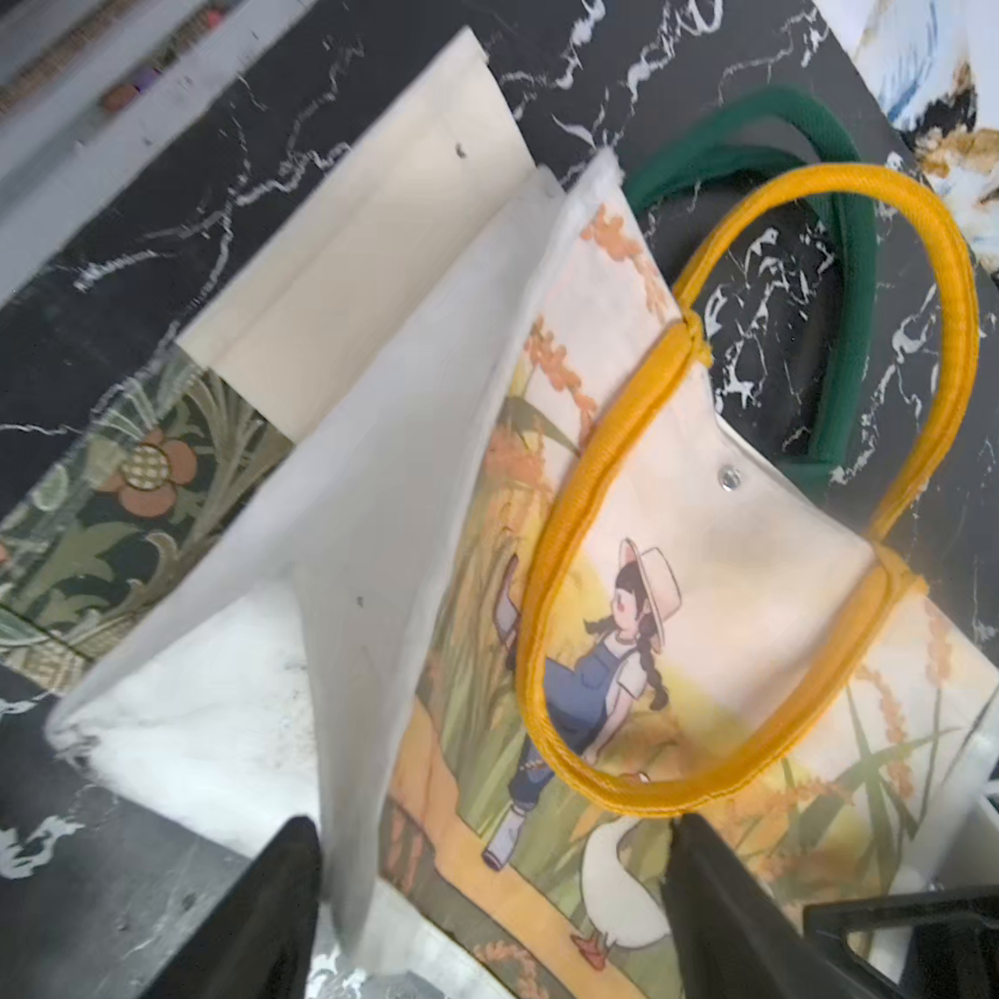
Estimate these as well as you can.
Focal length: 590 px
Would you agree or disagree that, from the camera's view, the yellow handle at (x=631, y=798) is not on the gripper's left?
agree

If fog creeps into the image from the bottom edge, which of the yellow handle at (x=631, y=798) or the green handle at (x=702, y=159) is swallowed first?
the yellow handle

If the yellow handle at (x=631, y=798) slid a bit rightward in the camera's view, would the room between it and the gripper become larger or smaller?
larger

